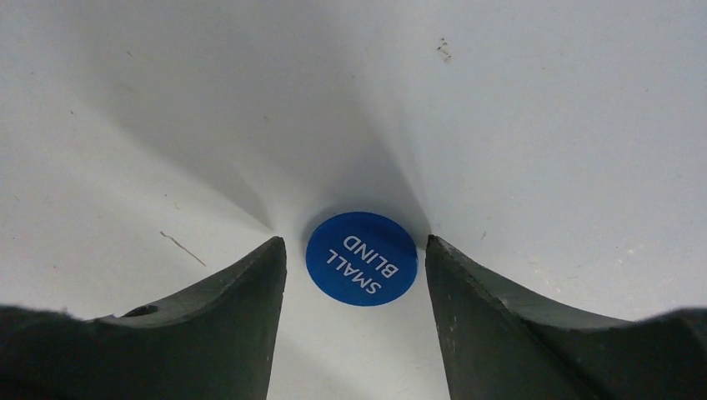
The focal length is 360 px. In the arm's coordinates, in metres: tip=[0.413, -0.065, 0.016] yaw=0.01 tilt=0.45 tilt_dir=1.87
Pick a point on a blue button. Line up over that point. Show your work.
Blue button: at (362, 250)
Going straight down, the gripper lands at: (355, 242)
Error right in the image ≈ 0.003 m
Error up in the image ≈ -0.003 m
Image right, in the arm's axes = (cos(yaw), sin(yaw)) = (cos(0.01), sin(0.01)) = (1.000, 0.010)
Image up, in the arm's axes = (-sin(yaw), cos(yaw)) = (-0.010, 1.000)
Move = error right × image right + error up × image up = 0.003 × (1.000, 0.010) + (-0.003) × (-0.010, 1.000) = (0.003, -0.003) m
New position = tip + move = (0.413, -0.065) + (0.003, -0.003) = (0.416, -0.068) m
Length of the move = √(0.003² + (-0.003)²) = 0.004 m
Lined up before the move (within 0.02 m)? 0.004 < 0.02, so yes
